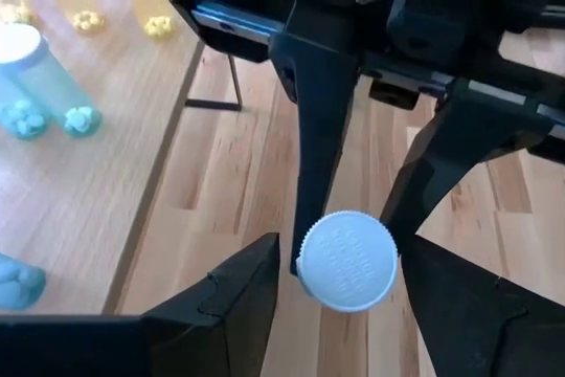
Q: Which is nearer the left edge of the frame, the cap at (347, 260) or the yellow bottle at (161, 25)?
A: the yellow bottle
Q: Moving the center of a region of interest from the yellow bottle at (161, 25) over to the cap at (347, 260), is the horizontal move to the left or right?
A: right
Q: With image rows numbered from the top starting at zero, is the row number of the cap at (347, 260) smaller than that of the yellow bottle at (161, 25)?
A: no
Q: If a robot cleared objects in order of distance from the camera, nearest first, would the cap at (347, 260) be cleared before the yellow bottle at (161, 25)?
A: yes
